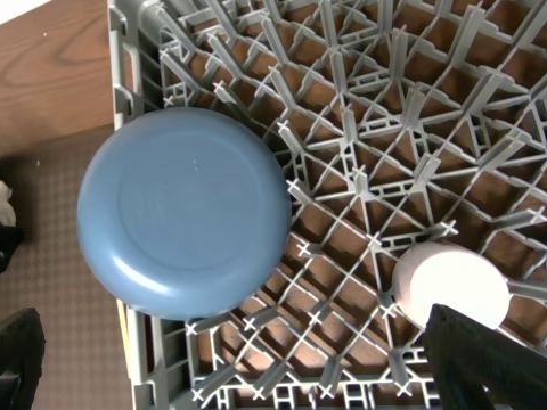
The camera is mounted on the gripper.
Q: Would you say point x=372, y=130 or point x=164, y=83 is farther from the camera?
A: Point x=164, y=83 is further.
Q: Please give distance of point x=43, y=202 from point x=372, y=130. Measure in centimeters.
A: Roughly 43.3 cm in a straight line.
Q: Estimate the camera's range to point x=163, y=30. Measure in centimeters.
A: About 45.0 cm from the camera.
Q: Compare point x=491, y=318 with point x=210, y=336: which one is closer to the camera?
A: It's point x=491, y=318.
